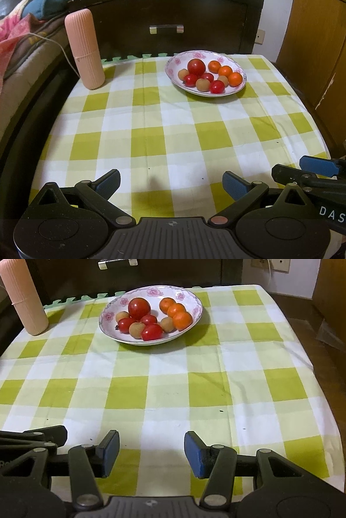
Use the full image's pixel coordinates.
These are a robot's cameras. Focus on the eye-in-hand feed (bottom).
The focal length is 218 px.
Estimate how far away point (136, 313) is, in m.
0.371
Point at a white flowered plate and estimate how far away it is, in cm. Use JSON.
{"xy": [192, 298], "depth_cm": 37.7}
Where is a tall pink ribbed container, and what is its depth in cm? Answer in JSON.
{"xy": [22, 293], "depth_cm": 35.2}
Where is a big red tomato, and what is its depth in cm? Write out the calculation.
Position in the image: (139, 306)
Endpoints: (128, 314), (147, 301)
Size in pixels = sqrt((147 - 128)**2 + (314 - 301)**2) = 23 px
Real size ~ 4.1 cm
Depth = focal length * real size / size in pixels = 218 * 4.1 / 23 = 38.9 cm
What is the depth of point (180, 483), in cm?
21.3
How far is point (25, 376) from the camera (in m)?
0.354
